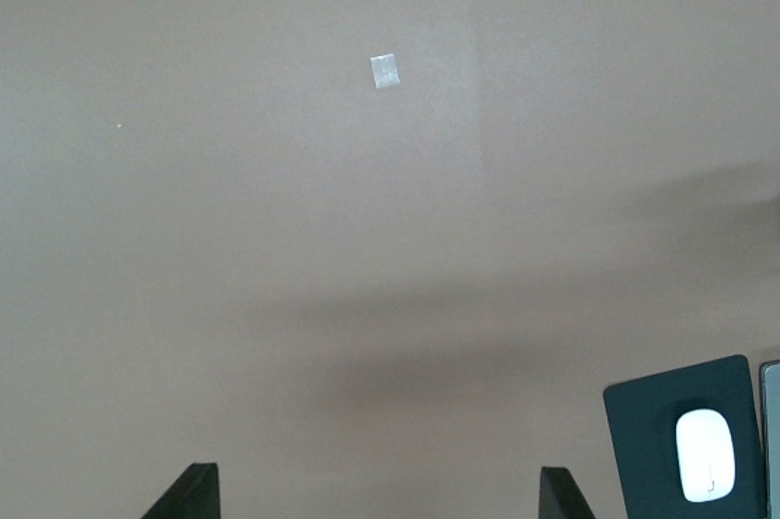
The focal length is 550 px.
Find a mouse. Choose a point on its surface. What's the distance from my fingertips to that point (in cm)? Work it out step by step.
Where the fingertips would meet: at (381, 478), depth: about 16.4 cm
Mouse: at (706, 452), depth: about 59.9 cm
Ahead = object depth - fingertip depth = 59.9 - 16.4 = 43.5 cm
Right of the fingertips: about 33.3 cm
Down from the fingertips: about 13.7 cm
Distance = sqrt(ahead^2 + right^2 + down^2) = sqrt(43.5^2 + 33.3^2 + 13.7^2) = 56.5 cm
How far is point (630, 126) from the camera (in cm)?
54.8
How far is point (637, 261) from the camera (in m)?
0.574
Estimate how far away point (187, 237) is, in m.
0.578
